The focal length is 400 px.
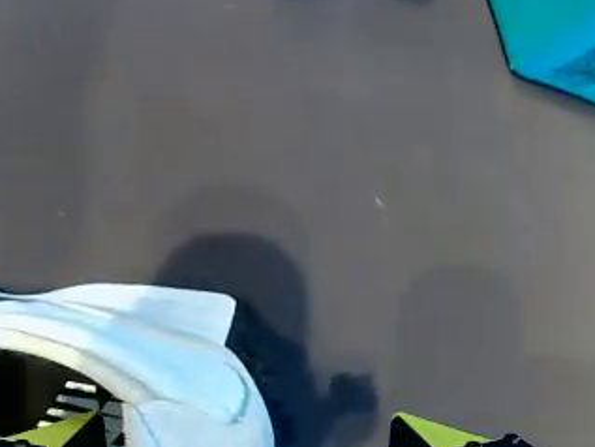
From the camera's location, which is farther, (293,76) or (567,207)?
(567,207)

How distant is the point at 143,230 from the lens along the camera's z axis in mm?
165

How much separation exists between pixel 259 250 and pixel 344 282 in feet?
0.133

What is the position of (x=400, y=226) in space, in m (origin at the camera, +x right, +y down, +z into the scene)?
(0.049, 0.001, 0.184)

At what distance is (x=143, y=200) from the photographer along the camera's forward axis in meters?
0.166

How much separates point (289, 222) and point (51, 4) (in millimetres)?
185

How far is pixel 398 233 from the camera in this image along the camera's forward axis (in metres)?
0.184

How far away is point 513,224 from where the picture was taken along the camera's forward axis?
7.74 inches

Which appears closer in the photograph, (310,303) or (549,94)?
(310,303)

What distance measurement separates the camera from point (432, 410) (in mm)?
177

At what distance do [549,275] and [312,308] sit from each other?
145mm

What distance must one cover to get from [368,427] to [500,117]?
0.601 ft

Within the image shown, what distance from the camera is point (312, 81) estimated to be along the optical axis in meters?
0.186

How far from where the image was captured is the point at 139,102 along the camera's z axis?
0.171 metres

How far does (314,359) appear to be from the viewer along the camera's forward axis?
0.170m

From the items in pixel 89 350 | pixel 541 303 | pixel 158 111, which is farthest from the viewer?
pixel 541 303

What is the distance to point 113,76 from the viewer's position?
0.171m

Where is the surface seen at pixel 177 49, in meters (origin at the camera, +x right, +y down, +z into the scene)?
(-0.056, -0.088, 0.177)

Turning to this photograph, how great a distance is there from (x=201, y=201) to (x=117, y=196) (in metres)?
0.039

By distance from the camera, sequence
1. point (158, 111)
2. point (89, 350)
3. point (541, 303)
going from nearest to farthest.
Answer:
point (89, 350)
point (158, 111)
point (541, 303)

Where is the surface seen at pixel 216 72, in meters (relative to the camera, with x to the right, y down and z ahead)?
(-0.037, -0.074, 0.179)

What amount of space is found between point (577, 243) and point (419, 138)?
5.01 inches

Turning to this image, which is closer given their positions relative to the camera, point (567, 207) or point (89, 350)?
point (89, 350)
